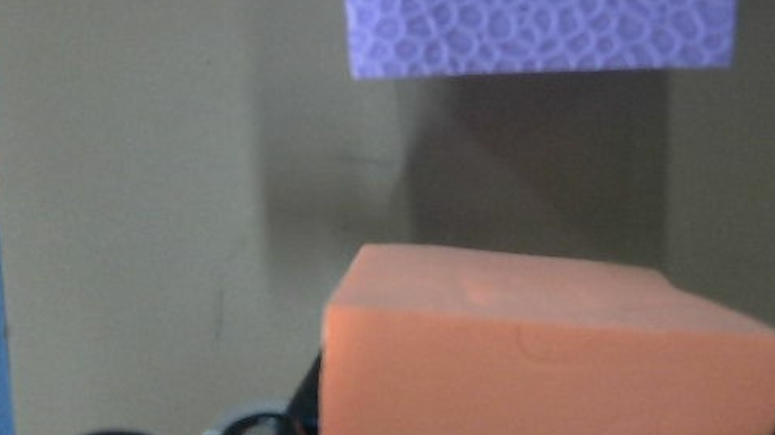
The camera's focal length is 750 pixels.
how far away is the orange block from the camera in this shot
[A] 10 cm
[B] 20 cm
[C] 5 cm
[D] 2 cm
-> [A]
